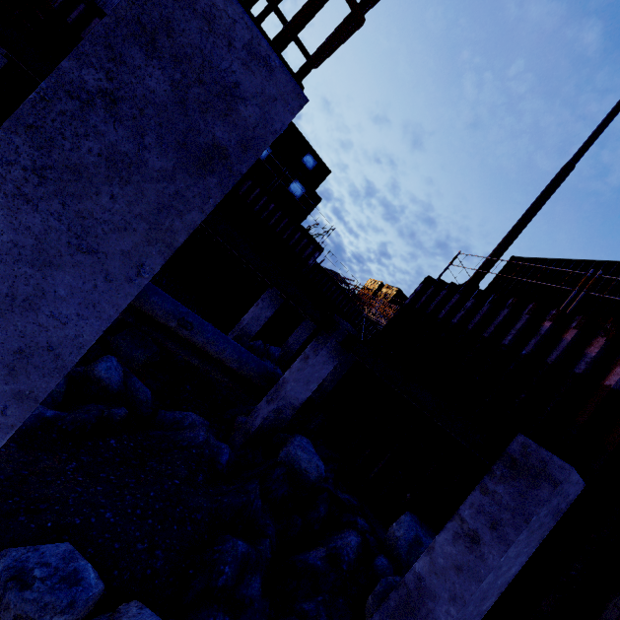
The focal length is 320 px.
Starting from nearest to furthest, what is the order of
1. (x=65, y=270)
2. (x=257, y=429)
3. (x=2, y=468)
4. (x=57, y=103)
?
(x=57, y=103) < (x=65, y=270) < (x=2, y=468) < (x=257, y=429)

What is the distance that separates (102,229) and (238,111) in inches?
26.6

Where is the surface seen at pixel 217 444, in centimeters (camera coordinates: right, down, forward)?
(-201, 291, 683)

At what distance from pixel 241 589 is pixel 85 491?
2516 millimetres

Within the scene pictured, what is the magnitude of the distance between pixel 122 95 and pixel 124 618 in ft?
13.6

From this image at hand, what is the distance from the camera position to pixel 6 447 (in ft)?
15.1

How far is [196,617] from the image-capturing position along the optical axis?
369 centimetres

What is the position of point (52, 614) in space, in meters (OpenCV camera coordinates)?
(-2.03, 2.41, 2.49)

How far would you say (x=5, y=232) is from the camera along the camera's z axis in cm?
105

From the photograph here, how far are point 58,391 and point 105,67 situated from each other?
6943 millimetres

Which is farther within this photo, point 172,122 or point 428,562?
point 428,562

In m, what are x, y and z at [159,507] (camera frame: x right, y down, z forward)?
(-2.20, 2.87, 4.58)

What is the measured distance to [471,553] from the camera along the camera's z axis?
3561 millimetres

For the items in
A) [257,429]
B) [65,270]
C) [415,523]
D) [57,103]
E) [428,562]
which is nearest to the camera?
[57,103]

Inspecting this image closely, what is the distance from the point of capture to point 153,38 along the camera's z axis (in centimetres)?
106

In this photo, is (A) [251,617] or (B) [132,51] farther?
(A) [251,617]

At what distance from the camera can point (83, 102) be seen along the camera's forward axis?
1.04 meters

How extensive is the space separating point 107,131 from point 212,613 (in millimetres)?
5072

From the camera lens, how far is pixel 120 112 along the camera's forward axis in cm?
108

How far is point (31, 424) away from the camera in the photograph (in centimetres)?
515

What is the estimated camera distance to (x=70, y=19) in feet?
36.7

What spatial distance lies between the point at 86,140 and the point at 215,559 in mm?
5005

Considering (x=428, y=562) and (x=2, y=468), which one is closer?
(x=428, y=562)
